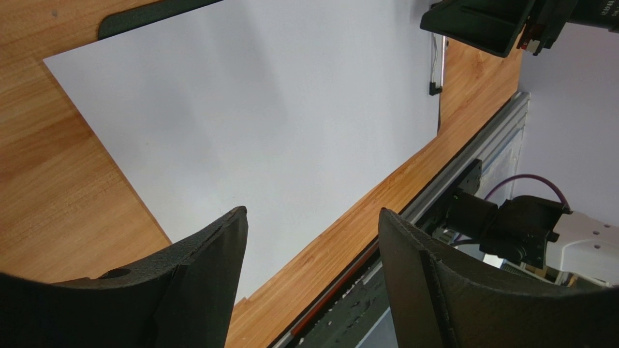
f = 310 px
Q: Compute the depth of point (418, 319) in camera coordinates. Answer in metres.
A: 0.095 m
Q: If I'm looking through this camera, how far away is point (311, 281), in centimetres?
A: 33.1 cm
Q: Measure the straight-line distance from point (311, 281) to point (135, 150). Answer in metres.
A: 0.222 m
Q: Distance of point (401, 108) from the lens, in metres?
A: 0.336 m
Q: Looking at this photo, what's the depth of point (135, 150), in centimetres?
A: 17.5 cm
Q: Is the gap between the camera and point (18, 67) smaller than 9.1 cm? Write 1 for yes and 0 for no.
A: 0
